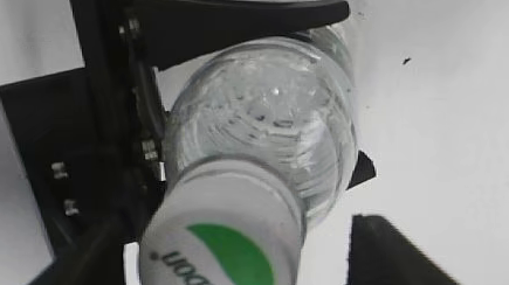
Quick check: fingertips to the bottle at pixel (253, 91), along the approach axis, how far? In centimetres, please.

5.8 cm

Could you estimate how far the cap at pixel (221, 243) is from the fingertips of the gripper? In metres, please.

0.014 m

